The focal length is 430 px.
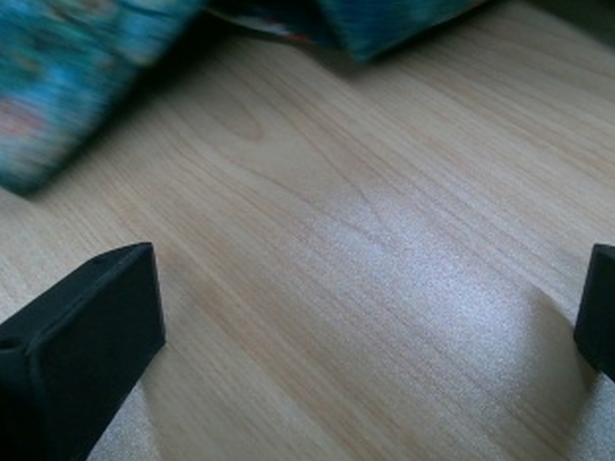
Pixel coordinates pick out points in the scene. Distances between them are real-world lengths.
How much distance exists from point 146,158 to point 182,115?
0.056 ft

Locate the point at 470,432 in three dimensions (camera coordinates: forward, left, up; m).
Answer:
(0.085, -0.033, -0.041)

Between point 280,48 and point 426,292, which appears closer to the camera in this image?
point 426,292

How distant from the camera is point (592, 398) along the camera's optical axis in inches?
3.42

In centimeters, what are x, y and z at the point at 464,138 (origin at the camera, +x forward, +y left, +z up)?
(11.8, -4.4, 2.6)

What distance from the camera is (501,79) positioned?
0.127 m

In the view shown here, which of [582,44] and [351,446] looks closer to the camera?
[351,446]

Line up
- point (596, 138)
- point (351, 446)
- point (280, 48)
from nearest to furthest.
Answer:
1. point (351, 446)
2. point (596, 138)
3. point (280, 48)

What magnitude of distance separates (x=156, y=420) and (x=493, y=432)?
0.069 meters

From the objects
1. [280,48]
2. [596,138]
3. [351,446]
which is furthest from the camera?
[280,48]

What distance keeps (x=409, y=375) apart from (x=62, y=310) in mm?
67

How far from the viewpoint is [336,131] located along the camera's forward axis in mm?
121

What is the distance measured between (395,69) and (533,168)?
51 mm

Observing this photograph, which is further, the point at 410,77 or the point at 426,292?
the point at 410,77

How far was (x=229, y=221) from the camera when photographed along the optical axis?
11.0cm

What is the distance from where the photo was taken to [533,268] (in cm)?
10.0

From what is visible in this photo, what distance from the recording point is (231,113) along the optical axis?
12.6 cm

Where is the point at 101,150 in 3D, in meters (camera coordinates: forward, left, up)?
(0.123, 0.058, 0.022)

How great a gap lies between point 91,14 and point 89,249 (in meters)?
0.059

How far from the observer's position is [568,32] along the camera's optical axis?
135 millimetres

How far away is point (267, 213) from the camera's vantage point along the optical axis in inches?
4.35

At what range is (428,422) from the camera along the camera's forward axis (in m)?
0.087

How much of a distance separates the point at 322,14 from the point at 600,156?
0.094m
